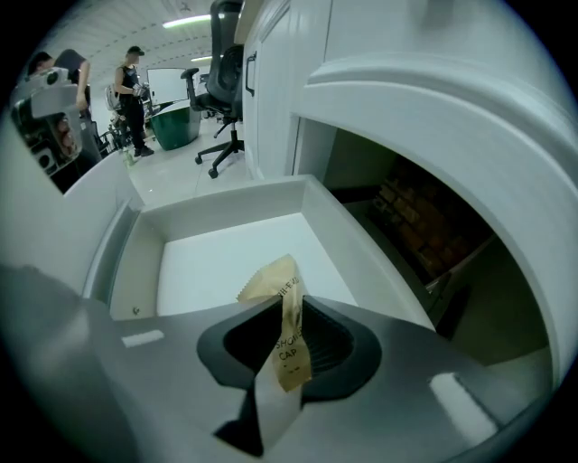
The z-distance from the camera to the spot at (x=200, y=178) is 86 centimetres.
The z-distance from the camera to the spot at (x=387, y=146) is 5 centimetres.
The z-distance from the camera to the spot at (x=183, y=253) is 14 centimetres.
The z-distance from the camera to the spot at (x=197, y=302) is 11 centimetres.
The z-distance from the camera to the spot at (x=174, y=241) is 15 centimetres.
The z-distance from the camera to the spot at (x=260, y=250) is 16 centimetres.
